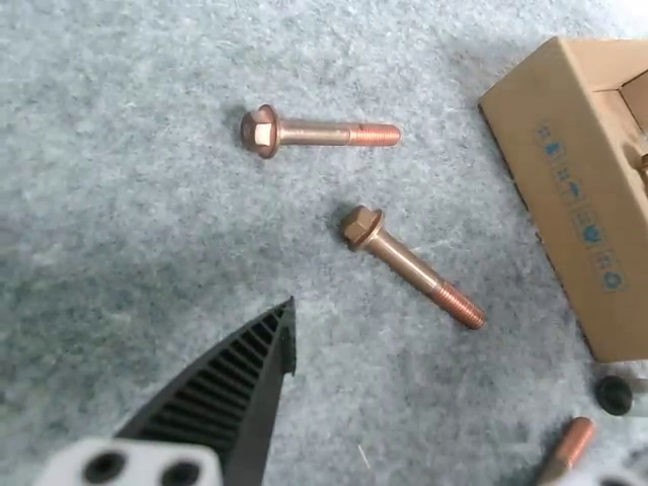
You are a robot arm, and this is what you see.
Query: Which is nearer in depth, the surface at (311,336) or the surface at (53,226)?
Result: surface at (53,226)
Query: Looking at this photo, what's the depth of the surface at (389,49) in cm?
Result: 24.2
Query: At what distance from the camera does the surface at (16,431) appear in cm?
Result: 12.5
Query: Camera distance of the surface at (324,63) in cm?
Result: 21.9
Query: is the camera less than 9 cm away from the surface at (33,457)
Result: No
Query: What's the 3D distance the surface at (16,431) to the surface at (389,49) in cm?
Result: 22.7
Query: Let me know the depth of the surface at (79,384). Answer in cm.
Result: 13.4
